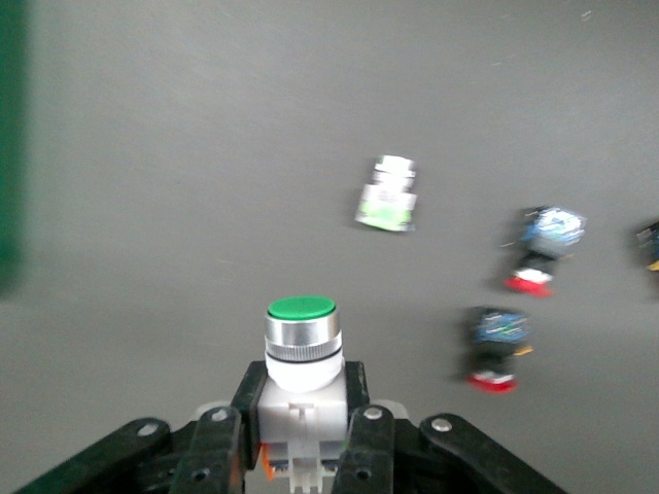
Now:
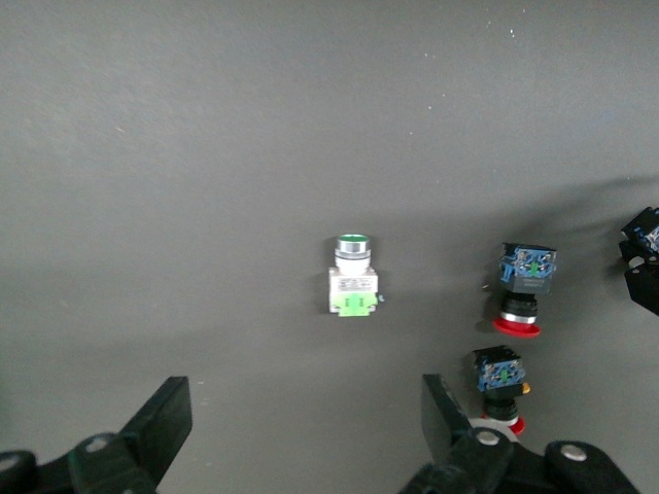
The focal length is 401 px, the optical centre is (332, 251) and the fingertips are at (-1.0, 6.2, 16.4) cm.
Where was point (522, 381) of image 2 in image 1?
[524, 340]
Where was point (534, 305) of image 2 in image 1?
[550, 268]
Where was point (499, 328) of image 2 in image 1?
[511, 286]
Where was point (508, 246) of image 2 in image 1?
[538, 209]
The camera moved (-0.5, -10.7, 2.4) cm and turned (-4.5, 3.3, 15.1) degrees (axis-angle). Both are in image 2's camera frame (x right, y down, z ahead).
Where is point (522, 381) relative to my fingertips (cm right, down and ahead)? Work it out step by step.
Match in image 1: (524, 340)
Lens distortion: small
Without the rotation = (524, 340) rotated by (4.5, -3.3, -15.1) degrees = (507, 258)
Disparity in y = 258 - 381 = -123 px
Pixels from centre = 258 - 251 = 7 px
Depth = (focal length * move down - pixels from centre * move ahead) / disparity = (401 * (-10.7) - 7 * 2.4) / (-123) = (-4290.7 - 16.8) / (-123) = -4307.5 / (-123) = 35.0 cm
Right of the camera ≈ 16.8 cm
Down from the camera ≈ 11.5 cm
From the fingertips = (right, down, depth) - fingertips = (16.8, 11.5, 35.0) - (-1.0, 6.2, 16.4) = (17.8, 5.3, 18.6) cm
Between the fingers? no
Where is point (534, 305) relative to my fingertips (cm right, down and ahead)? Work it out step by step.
Match in image 1: (550, 268)
Lens distortion: small
Without the rotation = (550, 268) rotated by (4.5, -3.3, -15.1) degrees = (515, 184)
Disparity in y = 184 - 305 = -121 px
Pixels from centre = 184 - 251 = -67 px
Depth = (focal length * move down - pixels from centre * move ahead) / disparity = (401 * (-10.7) - (-67) * 2.4) / (-121) = (-4290.7 - (-160.8)) / (-121) = -4129.9 / (-121) = 34.1 cm
Right of the camera ≈ 17.4 cm
Down from the camera ≈ 4.6 cm
From the fingertips = (right, down, depth) - fingertips = (17.4, 4.6, 34.1) - (-1.0, 6.2, 16.4) = (18.4, -1.6, 17.7) cm
Between the fingers? no
